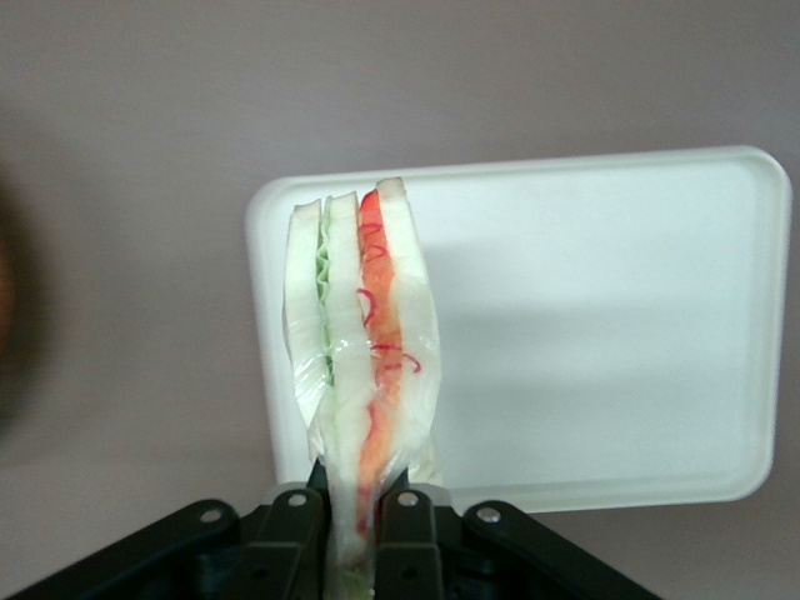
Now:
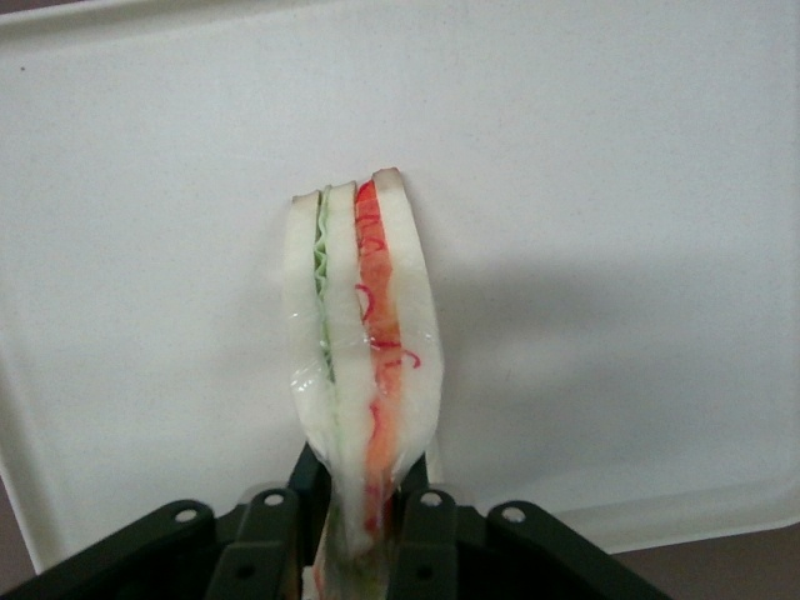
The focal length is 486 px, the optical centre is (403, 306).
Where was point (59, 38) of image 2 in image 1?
[356, 184]
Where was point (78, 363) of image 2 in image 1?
hidden
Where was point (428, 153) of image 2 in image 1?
[548, 263]
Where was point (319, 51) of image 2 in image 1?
[496, 204]
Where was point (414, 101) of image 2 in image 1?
[545, 235]
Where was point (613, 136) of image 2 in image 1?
[653, 264]
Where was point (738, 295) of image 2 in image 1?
[717, 360]
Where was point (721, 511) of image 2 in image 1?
[697, 490]
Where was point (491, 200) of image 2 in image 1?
[581, 293]
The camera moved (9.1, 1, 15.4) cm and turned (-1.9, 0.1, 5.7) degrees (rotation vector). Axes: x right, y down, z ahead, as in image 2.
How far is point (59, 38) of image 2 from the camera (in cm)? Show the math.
Same point in image 1: (356, 184)
Lens distortion: small
Without the rotation = (356, 184) rotated by (1.9, -0.1, -5.7) degrees = (342, 172)
Disparity in x = 342 - 59 = 283 px
Pixels from centre = 342 - 403 = -61 px
Depth = (focal length * move right - pixels from centre * move ahead) / disparity = (486 * 9.1 - (-61) * 15.4) / 283 = (4422.6 - (-939.4)) / 283 = 5362 / 283 = 18.9 cm
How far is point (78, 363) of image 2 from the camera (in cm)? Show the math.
Same point in image 1: hidden, so can't triangulate
Depth by eye ≈ 21.6 cm
